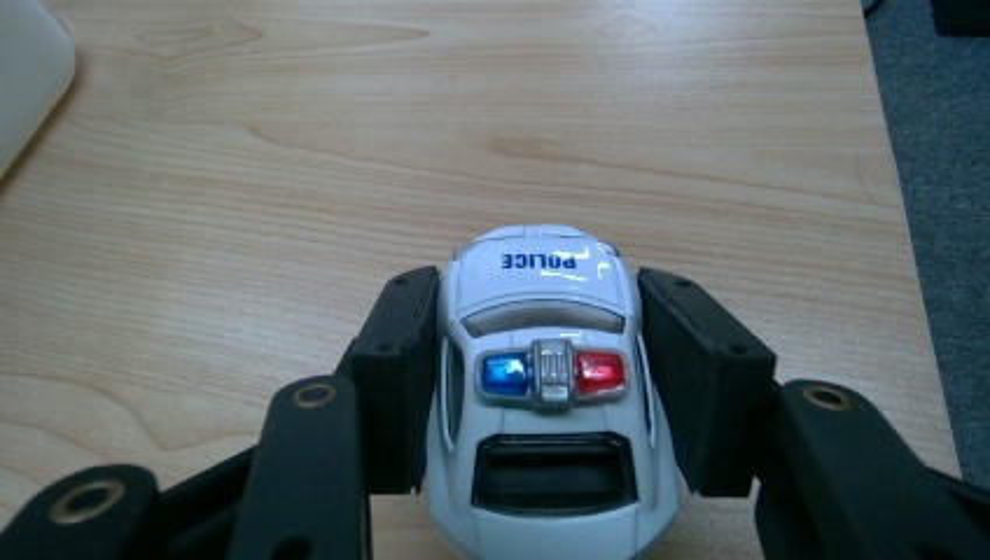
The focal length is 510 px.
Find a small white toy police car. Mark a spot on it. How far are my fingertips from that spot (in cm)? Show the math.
Where the fingertips would meet: pixel (534, 309), depth ≈ 11.2 cm
Small white toy police car: pixel (552, 479), depth ≈ 7.5 cm
Ahead = object depth - fingertip depth = 7.5 - 11.2 = -3.7 cm
Right of the fingertips ≈ 0.0 cm
Down from the fingertips ≈ 2.3 cm
Distance = sqrt(ahead^2 + right^2 + down^2) = sqrt((-3.7)^2 + 0.0^2 + 2.3^2) = 4.4 cm
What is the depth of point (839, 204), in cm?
13.9
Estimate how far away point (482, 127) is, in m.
0.169
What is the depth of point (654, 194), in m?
0.148
